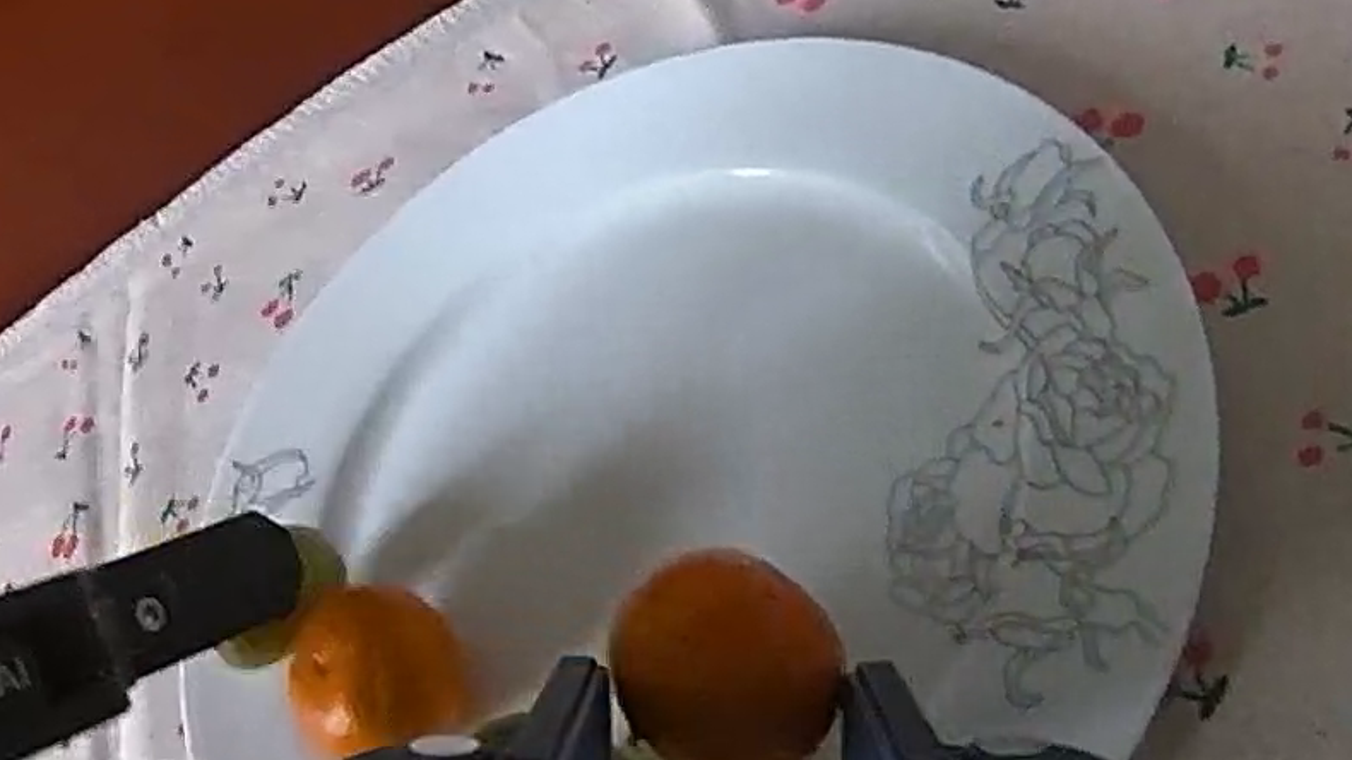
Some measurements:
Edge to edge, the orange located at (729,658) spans 3cm.
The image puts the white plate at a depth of 23cm.
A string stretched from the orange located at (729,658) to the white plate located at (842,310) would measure 11cm.
